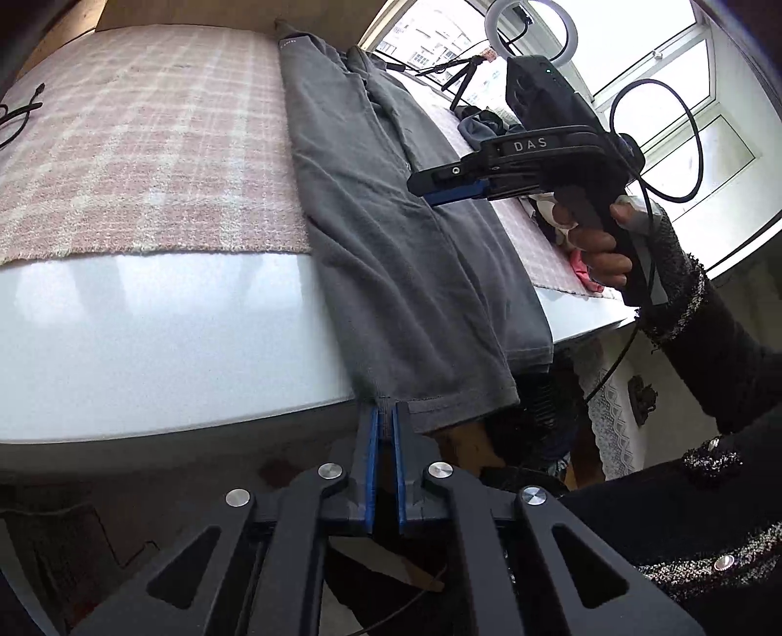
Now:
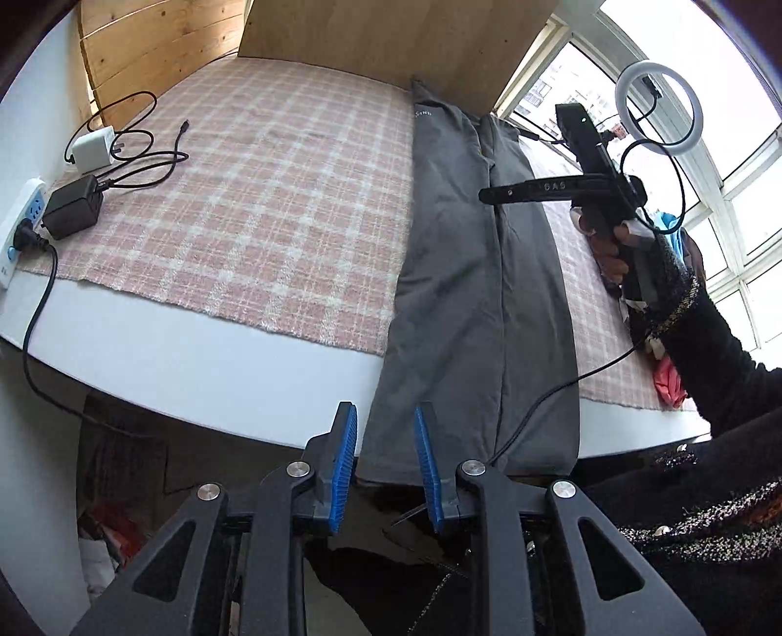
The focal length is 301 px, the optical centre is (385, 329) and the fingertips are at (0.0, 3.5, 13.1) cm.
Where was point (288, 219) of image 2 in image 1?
[157, 130]
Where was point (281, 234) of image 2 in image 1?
[149, 144]
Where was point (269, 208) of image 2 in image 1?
[133, 126]
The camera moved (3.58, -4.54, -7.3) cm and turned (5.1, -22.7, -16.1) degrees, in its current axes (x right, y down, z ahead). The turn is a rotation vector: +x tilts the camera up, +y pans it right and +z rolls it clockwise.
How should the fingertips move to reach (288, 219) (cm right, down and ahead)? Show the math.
In image 1: (157, 130)
Lens distortion: too large to triangulate
Depth by eye ≈ 24.3 cm
Right of the camera ≈ -8.6 cm
Down from the camera ≈ -9.6 cm
From the fingertips = (right, down, depth) − fingertips = (-8.6, -9.6, 24.3) − (0.0, 3.5, 13.1) = (-8.6, -13.1, 11.2) cm
Would the fingertips close on that exact spot? no
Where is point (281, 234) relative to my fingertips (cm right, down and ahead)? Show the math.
In image 1: (149, 144)
Lens distortion: too large to triangulate
Depth by eye ≈ 23.5 cm
Right of the camera ≈ -8.8 cm
Down from the camera ≈ -8.0 cm
From the fingertips = (right, down, depth) − fingertips = (-8.8, -8.0, 23.5) − (0.0, 3.5, 13.1) = (-8.8, -11.5, 10.4) cm
Would the fingertips close on that exact spot? no
